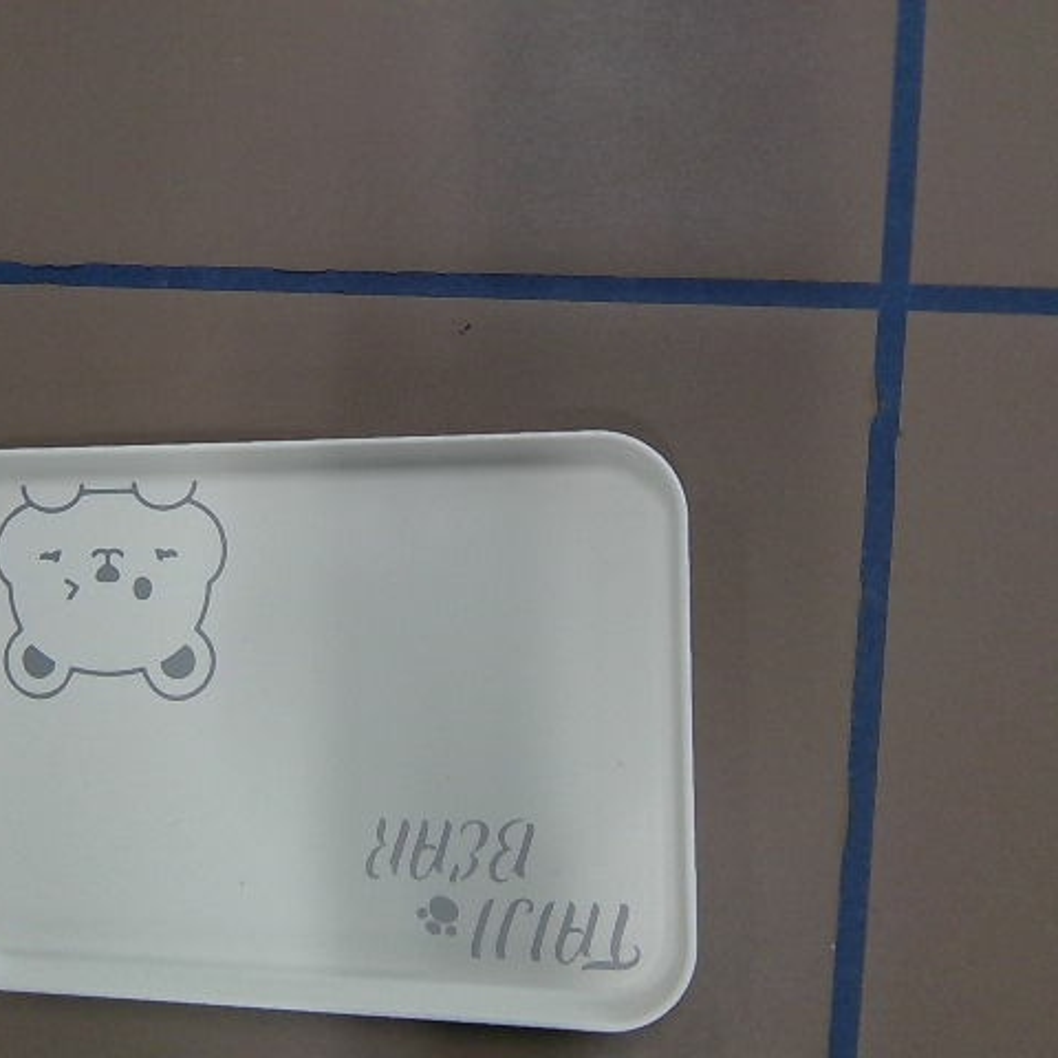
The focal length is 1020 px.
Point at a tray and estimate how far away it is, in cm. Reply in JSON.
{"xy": [311, 726], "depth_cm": 41.1}
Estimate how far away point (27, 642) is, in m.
0.433
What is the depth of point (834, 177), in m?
0.388
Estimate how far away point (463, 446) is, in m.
0.403
